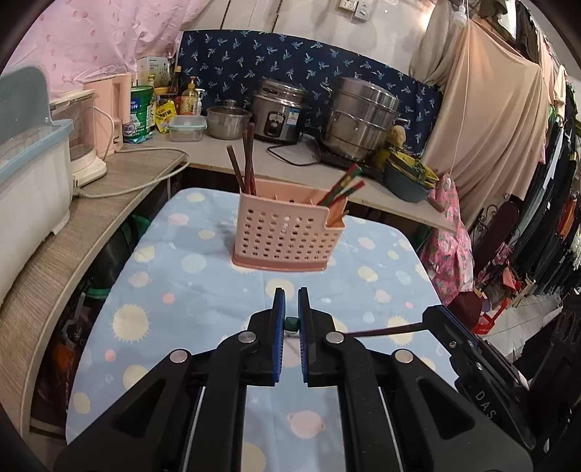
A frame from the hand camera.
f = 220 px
The breadth of the pink perforated utensil holder is about 18.0cm.
The plastic bin at [184, 126] is at a depth of 65.4cm.
The camera sees the pink perforated utensil holder at a depth of 36.3cm.
